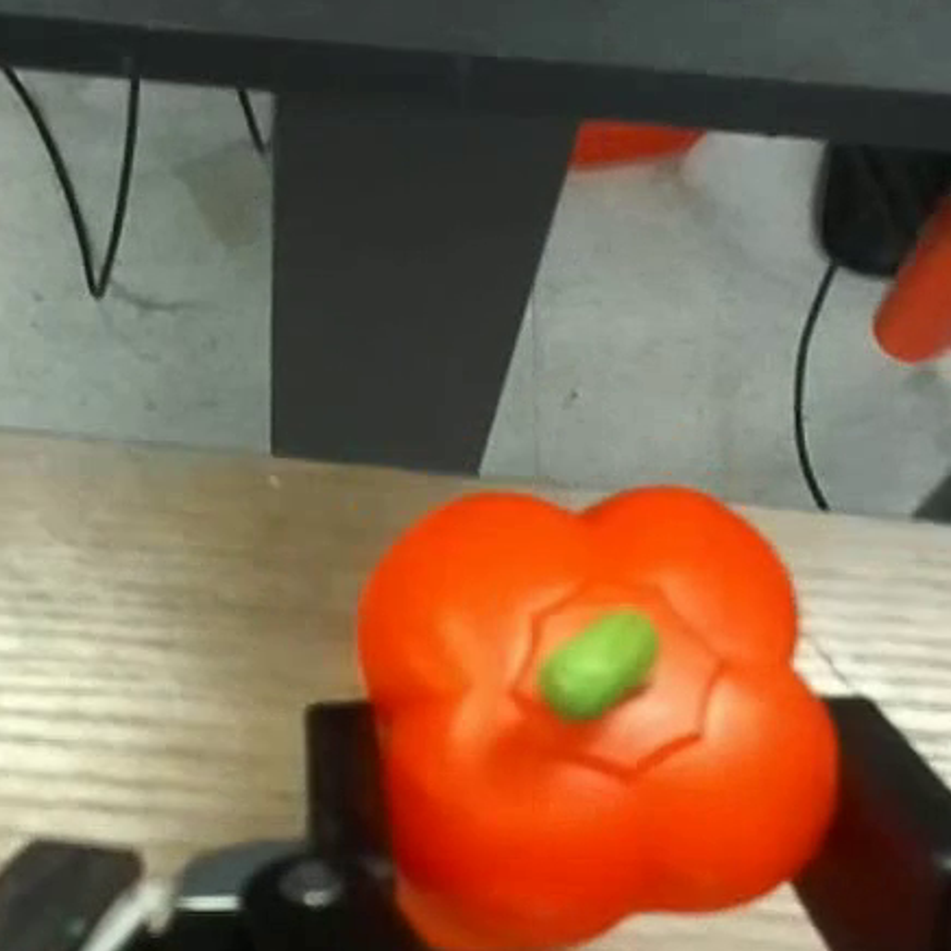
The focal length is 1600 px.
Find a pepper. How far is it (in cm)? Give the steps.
Location: (609, 738)
Opposite edges: (380, 742), (794, 675)
Apparent size = √((794 - 380)² + (742 - 675)²) = 419 px
Actual size ≈ 4.1 cm
Distance = focal length · actual size / apparent size = 1600 · 4.1 / 419 = 15.7 cm
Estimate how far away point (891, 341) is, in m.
0.43
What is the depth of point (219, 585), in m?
0.25
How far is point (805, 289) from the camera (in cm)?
104.6
